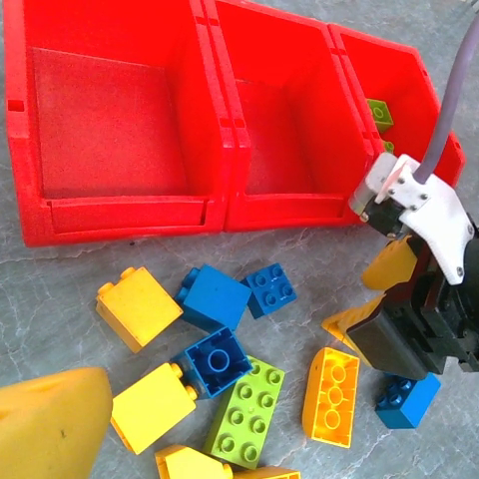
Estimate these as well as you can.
Which of the yellow lego at pixel 136,306 or the green brick at pixel 238,431 has the larger y coordinate if y increases upward in the image?
The yellow lego

Which direction, left or right from the camera's perspective, does the green brick at pixel 238,431 travel if someone pushes it directly away from the yellow lego at pixel 136,306?
Right

If the camera panned right, would the yellow brick at pixel 158,401's distance from the centre of the view grow?
Yes

In the camera view, does sliding the yellow lego at pixel 136,306 toward the green brick at pixel 238,431 mean moving it left or right?
Right

Seen from the camera, does reaching the yellow brick at pixel 158,401 from its right put the hand between the blue brick at pixel 271,288 and the yellow brick at pixel 158,401?
Yes

Reading the image from its top edge downward, does the blue brick at pixel 271,288 come before the green brick at pixel 238,431?
Yes

